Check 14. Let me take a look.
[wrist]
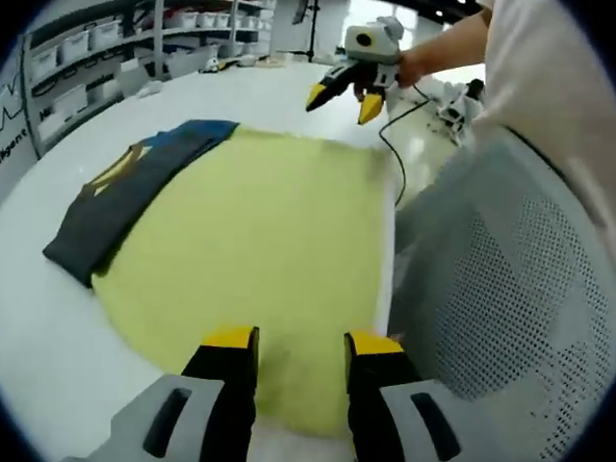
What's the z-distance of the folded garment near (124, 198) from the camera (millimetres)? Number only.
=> 207
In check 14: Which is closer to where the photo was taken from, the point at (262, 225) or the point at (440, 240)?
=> point at (440, 240)
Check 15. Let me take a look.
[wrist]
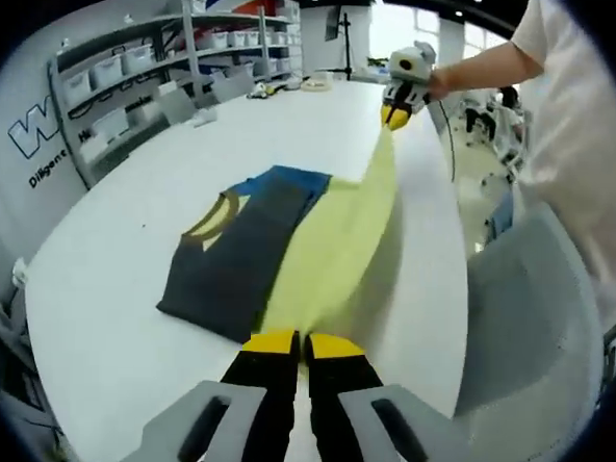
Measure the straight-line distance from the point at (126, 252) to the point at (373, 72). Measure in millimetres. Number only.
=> 3432
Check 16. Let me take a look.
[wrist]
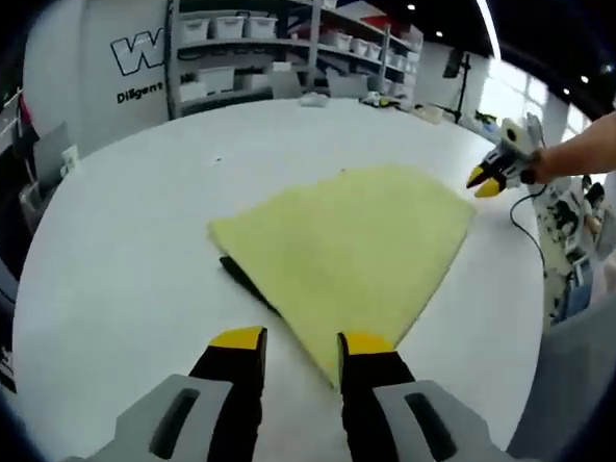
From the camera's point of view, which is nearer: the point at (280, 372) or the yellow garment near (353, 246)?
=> point at (280, 372)
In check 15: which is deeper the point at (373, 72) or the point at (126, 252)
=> point at (373, 72)
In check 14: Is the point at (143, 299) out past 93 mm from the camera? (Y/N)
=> Y.
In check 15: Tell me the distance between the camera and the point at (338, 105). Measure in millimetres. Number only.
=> 887
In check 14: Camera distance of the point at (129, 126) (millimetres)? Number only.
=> 385
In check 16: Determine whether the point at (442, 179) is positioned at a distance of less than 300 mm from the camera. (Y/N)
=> N.
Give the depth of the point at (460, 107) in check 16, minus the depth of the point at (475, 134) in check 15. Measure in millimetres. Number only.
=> -1664
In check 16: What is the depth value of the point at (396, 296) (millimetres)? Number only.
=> 192
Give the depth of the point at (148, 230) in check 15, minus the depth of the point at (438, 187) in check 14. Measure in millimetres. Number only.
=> 151
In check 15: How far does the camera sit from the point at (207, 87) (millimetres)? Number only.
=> 2159
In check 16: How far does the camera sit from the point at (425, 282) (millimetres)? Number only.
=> 205
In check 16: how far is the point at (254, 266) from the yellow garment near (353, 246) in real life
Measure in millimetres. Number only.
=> 107
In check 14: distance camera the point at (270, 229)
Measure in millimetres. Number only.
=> 208
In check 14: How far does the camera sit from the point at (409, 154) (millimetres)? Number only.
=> 2248
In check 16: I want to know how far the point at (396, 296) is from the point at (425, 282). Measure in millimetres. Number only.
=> 42
